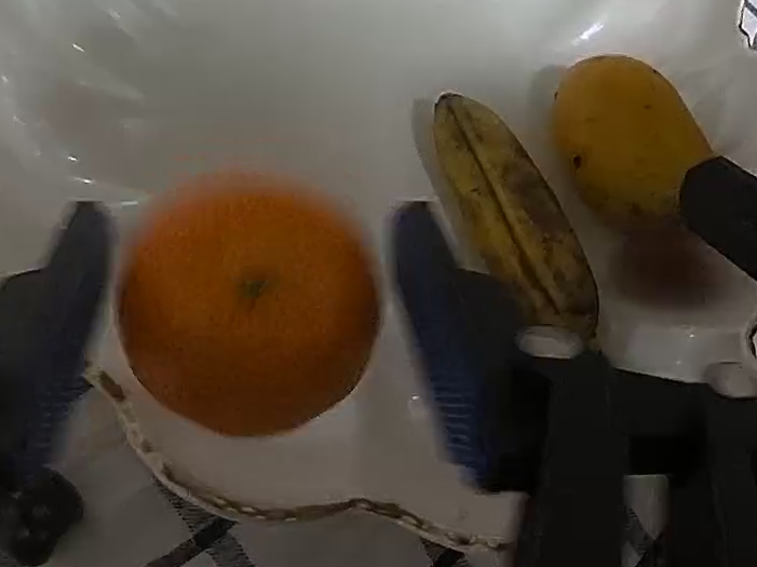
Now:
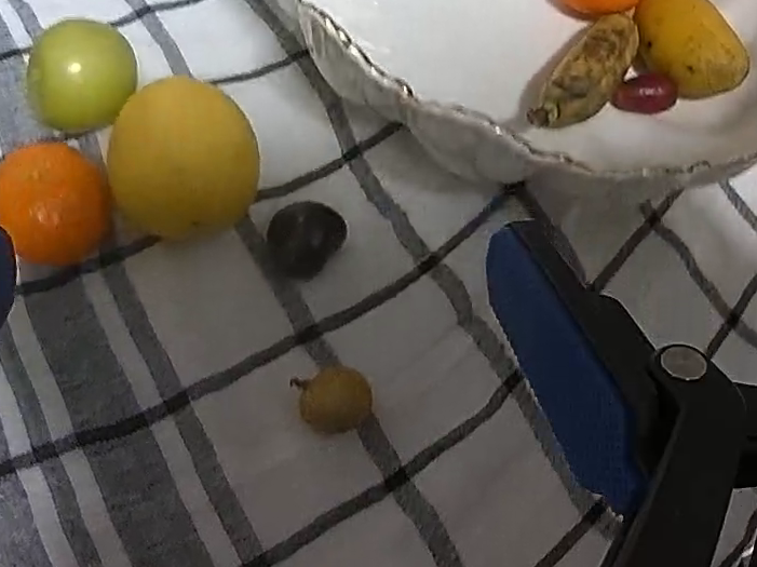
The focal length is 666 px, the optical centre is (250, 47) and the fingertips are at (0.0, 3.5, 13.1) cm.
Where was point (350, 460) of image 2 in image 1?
out of view
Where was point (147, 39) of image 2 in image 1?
out of view
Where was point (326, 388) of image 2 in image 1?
out of view
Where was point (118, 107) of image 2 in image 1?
out of view
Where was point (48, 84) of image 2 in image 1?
out of view
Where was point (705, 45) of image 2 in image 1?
[662, 175]
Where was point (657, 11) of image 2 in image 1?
[589, 105]
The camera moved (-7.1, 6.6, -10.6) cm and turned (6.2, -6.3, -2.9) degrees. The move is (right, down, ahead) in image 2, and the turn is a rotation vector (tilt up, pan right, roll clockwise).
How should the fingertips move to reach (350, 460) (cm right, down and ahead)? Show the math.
Same point in image 1: out of view, so can't triangulate
Depth ≈ 18.4 cm
Right of the camera ≈ 3.2 cm
Down from the camera ≈ 13.4 cm
From the fingertips = (right, down, depth) - fingertips = (3.2, 13.4, 18.4) - (0.0, 3.5, 13.1) = (3.2, 9.9, 5.3) cm
Between the fingers? no
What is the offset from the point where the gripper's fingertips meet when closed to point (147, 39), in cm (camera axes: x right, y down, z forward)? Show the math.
Same point in image 1: out of view, so can't triangulate
Depth ≈ 32.3 cm
Right of the camera = (x - centre x) × depth / focal length = (147 - 250) × 32.3 / 666 = -5.0 cm
Down from the camera = (y - centre y) × depth / focal length = (39 - 47) × 32.3 / 666 = -0.4 cm
From the fingertips = (right, down, depth) - fingertips = (-5.0, -0.4, 32.3) - (0.0, 3.5, 13.1) = (-5.0, -3.9, 19.2) cm
Between the fingers? no
